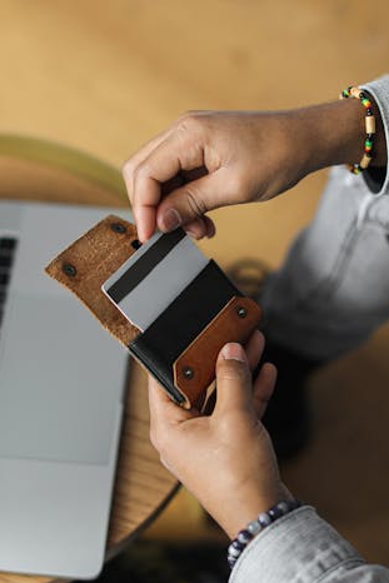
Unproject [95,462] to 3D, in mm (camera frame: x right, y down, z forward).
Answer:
(-109, 188, 884)

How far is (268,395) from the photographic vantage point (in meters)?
0.79

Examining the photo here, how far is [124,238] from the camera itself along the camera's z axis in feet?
2.55

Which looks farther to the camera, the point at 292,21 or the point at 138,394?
the point at 292,21

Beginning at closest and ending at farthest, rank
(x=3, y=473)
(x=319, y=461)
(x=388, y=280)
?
(x=3, y=473) → (x=388, y=280) → (x=319, y=461)

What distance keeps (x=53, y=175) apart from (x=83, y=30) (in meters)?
0.80

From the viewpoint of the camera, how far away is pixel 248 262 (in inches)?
60.2

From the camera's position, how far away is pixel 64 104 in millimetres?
1681

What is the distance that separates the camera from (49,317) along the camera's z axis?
961 millimetres

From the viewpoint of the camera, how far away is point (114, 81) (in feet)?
5.60

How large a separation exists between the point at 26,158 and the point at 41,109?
0.61 m

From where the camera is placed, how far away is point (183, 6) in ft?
5.89

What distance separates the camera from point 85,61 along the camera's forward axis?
1723 mm

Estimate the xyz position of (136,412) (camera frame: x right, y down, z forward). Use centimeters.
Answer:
(-7, 14, 93)

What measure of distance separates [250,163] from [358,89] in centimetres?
16

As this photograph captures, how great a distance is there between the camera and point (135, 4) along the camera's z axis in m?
1.79

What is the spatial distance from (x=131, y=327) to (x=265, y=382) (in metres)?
0.14

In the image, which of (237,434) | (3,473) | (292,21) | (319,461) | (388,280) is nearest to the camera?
(237,434)

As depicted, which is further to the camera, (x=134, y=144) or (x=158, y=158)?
(x=134, y=144)

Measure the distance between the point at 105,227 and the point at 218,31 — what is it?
1139mm

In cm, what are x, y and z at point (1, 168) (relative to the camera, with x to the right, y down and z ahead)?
(-26, -17, 108)

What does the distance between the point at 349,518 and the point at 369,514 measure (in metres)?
0.04

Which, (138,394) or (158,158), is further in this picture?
(138,394)
